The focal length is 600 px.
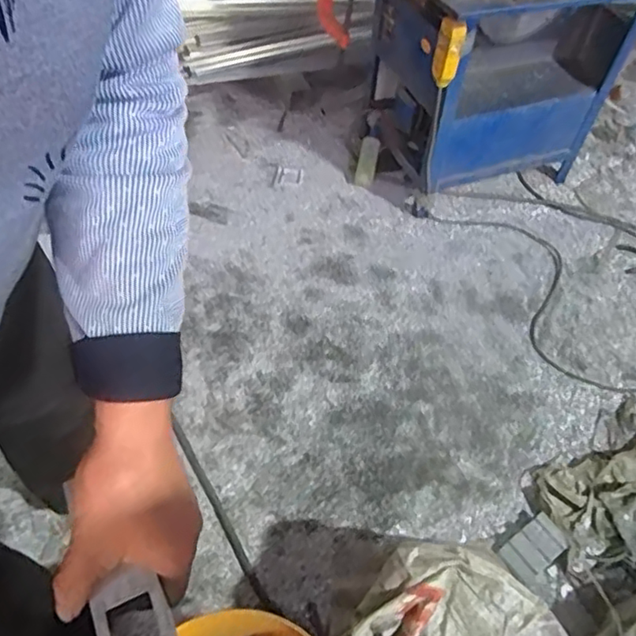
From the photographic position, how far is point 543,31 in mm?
1517

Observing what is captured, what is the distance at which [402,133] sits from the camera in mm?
1581

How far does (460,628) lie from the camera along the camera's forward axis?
0.877m

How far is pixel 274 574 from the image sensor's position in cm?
114.2

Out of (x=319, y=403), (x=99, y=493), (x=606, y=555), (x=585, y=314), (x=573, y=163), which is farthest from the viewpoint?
(x=573, y=163)

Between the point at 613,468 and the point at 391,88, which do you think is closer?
the point at 613,468

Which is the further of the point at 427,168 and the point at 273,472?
the point at 427,168

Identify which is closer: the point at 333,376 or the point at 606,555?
the point at 606,555

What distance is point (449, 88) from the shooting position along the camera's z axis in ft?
4.248

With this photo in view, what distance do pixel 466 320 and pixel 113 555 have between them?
1205mm

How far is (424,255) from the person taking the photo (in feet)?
5.162

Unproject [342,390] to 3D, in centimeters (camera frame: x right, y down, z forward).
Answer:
(5.4, 15.7, 134.2)

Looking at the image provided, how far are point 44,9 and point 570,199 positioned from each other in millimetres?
1684

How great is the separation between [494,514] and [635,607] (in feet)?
0.872

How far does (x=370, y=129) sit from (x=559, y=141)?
521 millimetres

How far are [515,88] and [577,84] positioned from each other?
0.158 m

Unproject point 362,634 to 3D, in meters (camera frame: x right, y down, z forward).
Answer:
(0.062, 0.435, 0.875)

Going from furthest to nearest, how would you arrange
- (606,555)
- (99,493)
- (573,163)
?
1. (573,163)
2. (606,555)
3. (99,493)

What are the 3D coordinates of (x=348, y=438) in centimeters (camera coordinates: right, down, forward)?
(6.3, 24.8, 127.9)

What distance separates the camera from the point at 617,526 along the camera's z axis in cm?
115.4

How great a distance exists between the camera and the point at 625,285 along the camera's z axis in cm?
153.4

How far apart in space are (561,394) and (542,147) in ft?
2.189

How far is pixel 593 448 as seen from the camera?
50.64 inches
